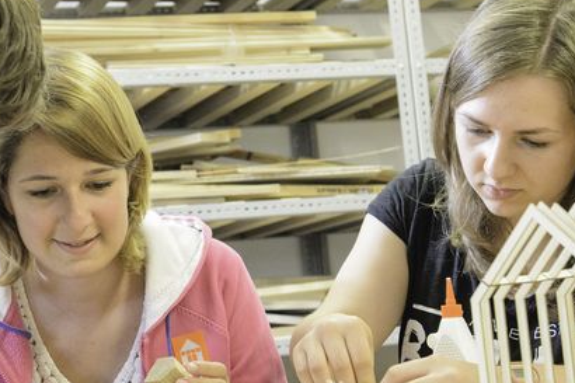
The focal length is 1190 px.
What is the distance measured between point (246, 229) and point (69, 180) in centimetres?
184

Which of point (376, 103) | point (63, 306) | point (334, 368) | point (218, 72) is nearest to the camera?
point (334, 368)

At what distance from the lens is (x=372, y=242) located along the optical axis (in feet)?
6.72

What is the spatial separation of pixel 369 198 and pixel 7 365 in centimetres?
159

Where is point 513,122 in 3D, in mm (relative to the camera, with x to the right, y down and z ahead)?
(315, -97, 1710)

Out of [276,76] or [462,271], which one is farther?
[276,76]

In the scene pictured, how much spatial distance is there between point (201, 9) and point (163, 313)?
214 centimetres

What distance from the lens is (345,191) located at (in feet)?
10.8

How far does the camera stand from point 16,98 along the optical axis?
143 cm

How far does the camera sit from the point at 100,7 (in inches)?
141

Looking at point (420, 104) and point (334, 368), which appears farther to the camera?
point (420, 104)

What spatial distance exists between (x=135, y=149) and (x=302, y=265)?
2.17 meters

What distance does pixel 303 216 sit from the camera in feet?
11.1

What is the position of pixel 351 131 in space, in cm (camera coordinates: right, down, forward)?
(21, -21, 409)

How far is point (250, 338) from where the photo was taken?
76.1 inches

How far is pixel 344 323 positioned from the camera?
63.0 inches

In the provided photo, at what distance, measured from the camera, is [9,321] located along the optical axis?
1843mm

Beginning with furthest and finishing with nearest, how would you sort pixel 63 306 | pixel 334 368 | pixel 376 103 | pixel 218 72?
pixel 376 103 > pixel 218 72 > pixel 63 306 > pixel 334 368

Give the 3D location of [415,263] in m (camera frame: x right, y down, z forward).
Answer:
(0.21, 0.12, 2.04)

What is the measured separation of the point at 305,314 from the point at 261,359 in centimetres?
134

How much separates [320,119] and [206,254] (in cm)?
212

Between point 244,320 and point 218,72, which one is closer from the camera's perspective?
point 244,320
